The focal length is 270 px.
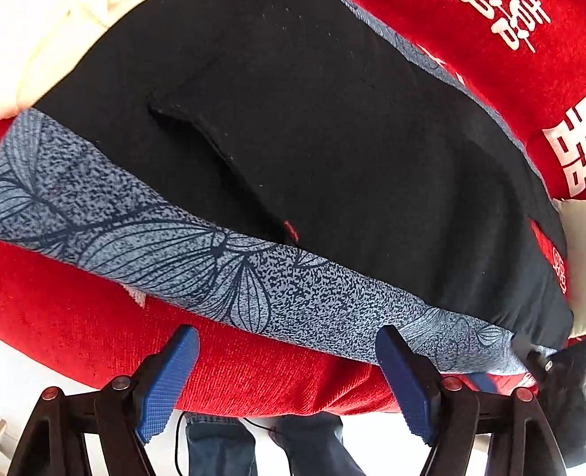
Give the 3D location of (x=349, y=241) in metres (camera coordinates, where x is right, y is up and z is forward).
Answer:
(0.027, -0.001, 0.127)

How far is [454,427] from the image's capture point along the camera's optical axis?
43 millimetres

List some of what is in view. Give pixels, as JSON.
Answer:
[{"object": "black pants", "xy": [329, 130]}, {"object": "red blanket", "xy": [63, 320]}]

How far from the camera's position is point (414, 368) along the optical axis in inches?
2.76

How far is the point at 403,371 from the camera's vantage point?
0.07 metres

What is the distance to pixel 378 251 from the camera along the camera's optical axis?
0.432ft

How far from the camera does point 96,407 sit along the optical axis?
4.5cm

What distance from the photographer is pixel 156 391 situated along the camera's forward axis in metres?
0.06

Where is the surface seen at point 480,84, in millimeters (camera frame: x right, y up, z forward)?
(333, 279, 343)

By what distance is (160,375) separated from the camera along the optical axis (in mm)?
64

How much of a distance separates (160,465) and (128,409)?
712 mm

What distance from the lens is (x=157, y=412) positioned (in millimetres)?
58
